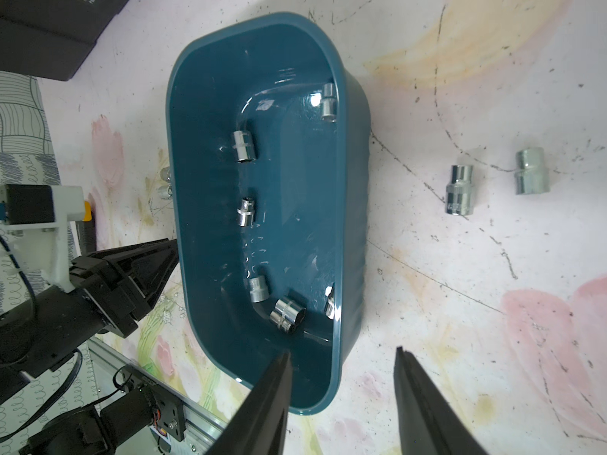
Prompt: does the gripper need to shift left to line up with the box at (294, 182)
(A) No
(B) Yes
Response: (B) Yes

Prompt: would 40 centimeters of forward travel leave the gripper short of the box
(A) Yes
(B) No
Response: (B) No

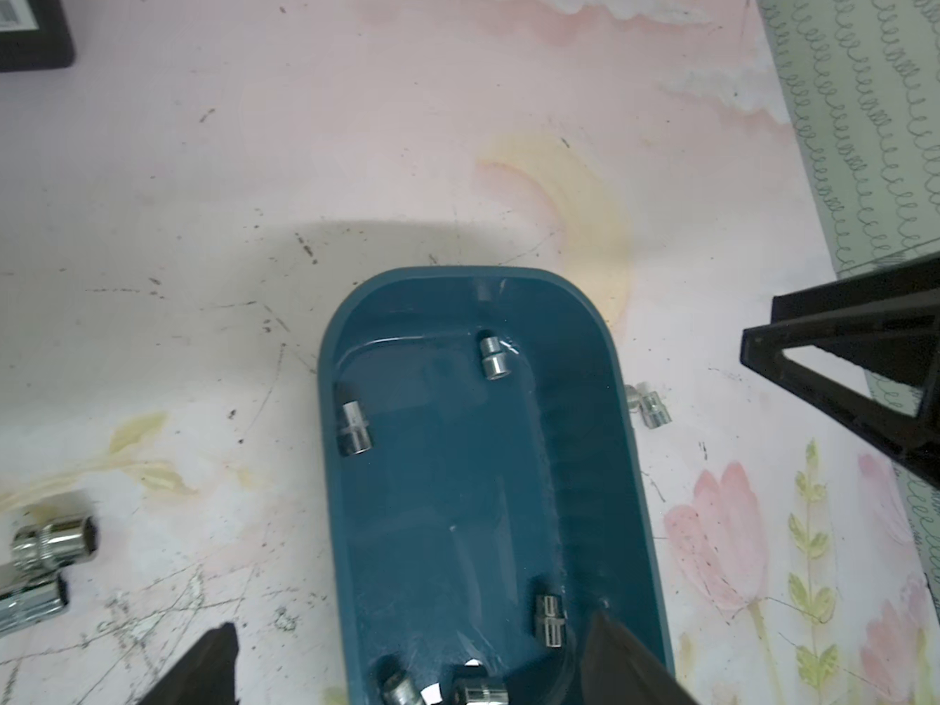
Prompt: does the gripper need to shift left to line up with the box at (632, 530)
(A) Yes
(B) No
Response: (B) No

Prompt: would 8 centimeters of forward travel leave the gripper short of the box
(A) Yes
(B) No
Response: (A) Yes

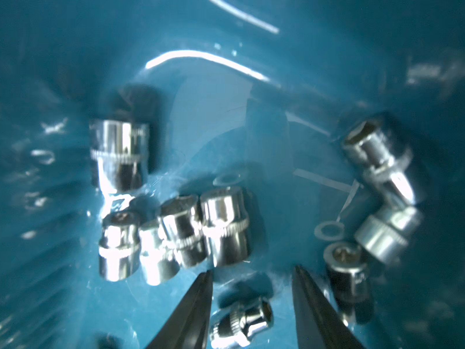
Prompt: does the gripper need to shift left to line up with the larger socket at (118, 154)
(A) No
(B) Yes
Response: (B) Yes

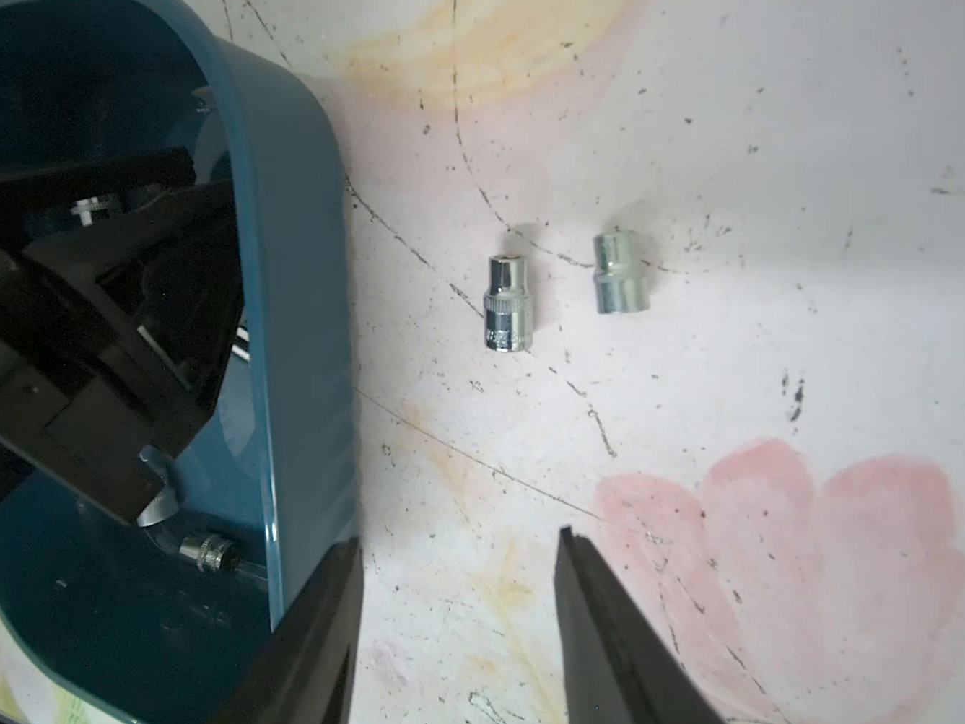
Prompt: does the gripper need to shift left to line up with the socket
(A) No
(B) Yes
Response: (A) No

